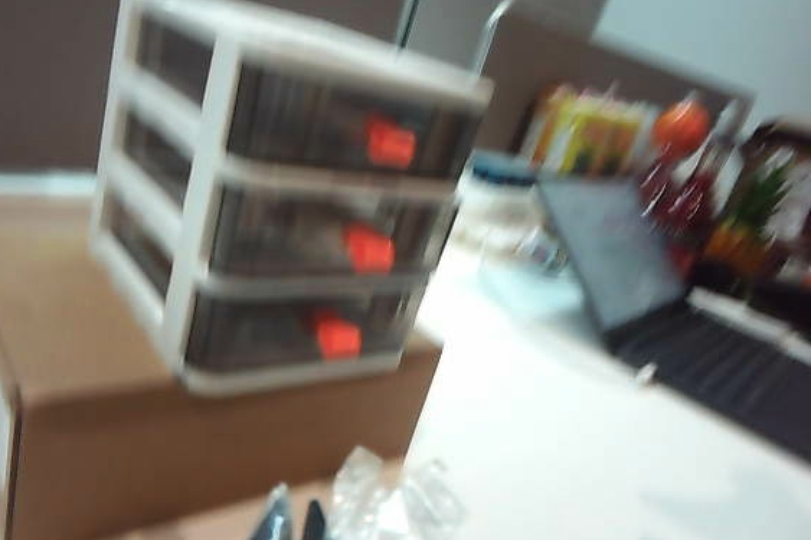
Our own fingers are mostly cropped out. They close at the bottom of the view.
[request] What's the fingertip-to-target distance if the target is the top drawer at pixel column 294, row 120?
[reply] About 201 mm from the top drawer at pixel column 294, row 120.
